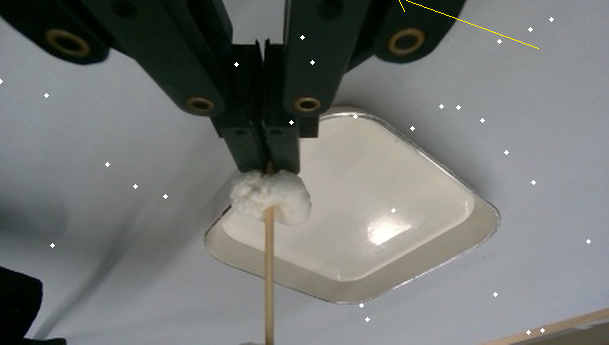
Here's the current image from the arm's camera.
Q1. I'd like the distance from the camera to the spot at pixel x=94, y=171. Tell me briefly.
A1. 18.8 cm from the camera.

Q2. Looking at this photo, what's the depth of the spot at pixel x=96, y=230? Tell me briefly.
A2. Around 22.7 cm.

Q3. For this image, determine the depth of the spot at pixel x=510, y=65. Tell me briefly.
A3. Somewhere near 14.2 cm.

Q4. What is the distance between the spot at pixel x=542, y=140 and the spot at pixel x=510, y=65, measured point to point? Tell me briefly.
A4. Looks like 5.6 cm.

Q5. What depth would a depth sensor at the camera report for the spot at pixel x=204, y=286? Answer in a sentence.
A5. It's roughly 28.5 cm from the lens.

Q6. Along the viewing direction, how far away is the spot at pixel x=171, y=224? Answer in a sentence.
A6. I'd estimate 22.3 cm.

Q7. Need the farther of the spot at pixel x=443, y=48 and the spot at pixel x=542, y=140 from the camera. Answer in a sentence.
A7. The spot at pixel x=542, y=140 is further away.

